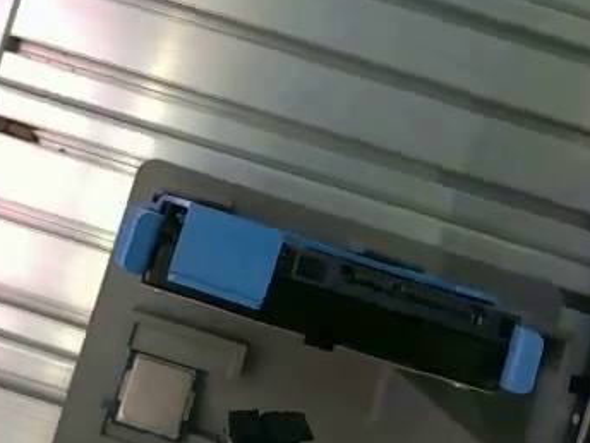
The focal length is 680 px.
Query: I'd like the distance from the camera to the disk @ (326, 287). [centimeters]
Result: 18.3 centimeters.
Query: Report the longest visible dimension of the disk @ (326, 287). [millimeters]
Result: 111 millimeters.
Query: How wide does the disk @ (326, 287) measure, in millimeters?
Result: 27 millimeters.
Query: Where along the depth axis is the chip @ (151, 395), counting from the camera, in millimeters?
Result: 318 millimeters.
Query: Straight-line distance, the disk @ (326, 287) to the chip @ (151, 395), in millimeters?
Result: 165 millimeters.
